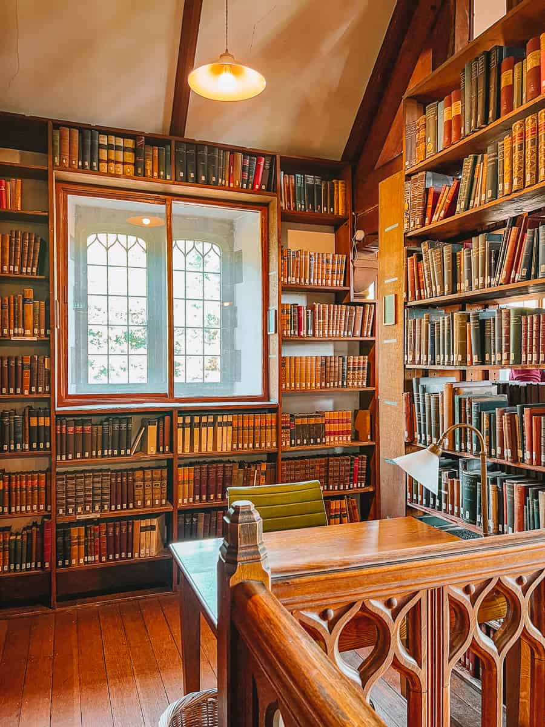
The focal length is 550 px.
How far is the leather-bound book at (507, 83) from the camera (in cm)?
228.1
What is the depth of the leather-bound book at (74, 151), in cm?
339.5
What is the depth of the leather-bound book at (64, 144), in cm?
337.1
